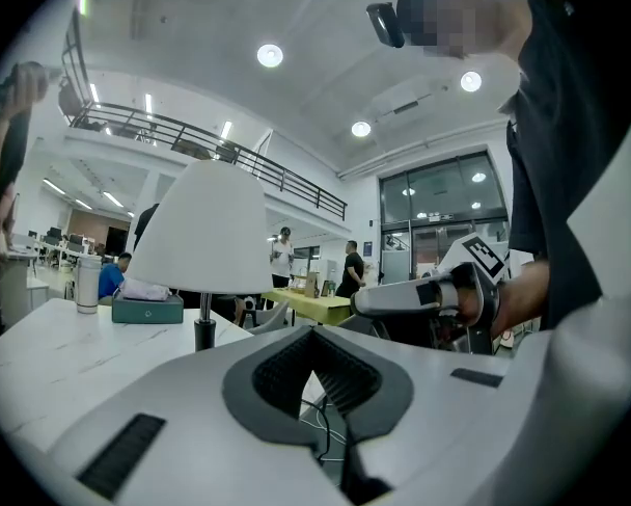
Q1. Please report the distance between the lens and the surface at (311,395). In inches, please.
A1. 8.9 in.

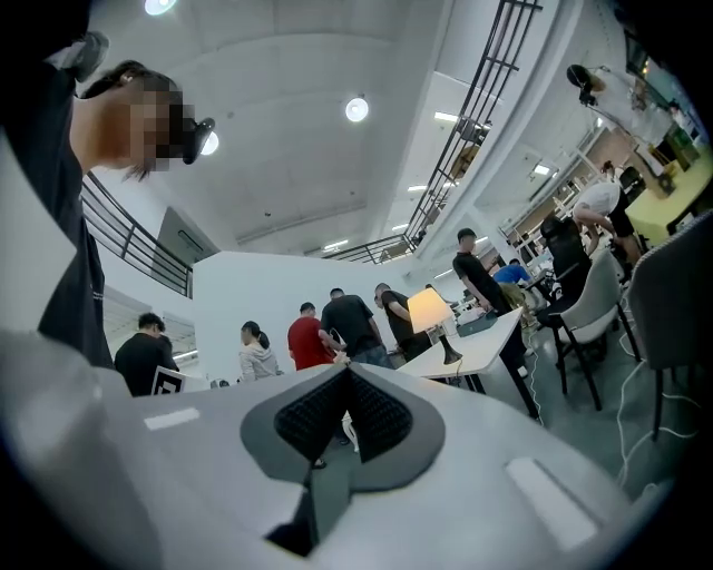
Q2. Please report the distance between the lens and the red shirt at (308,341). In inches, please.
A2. 74.1 in.

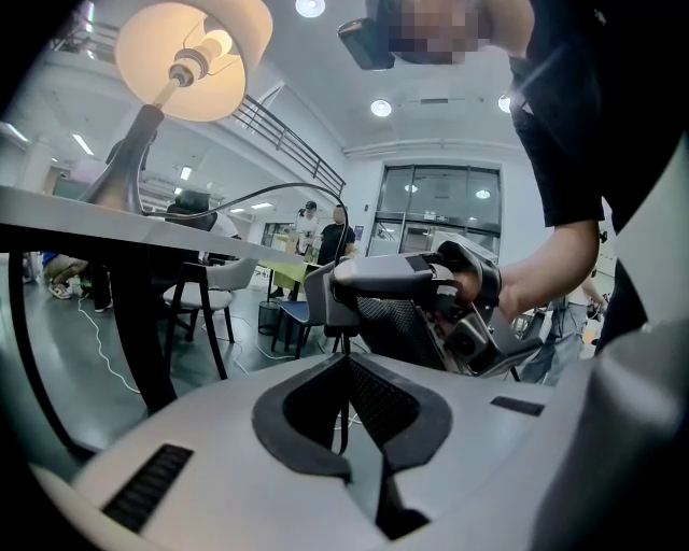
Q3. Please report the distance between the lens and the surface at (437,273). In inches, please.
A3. 5.0 in.

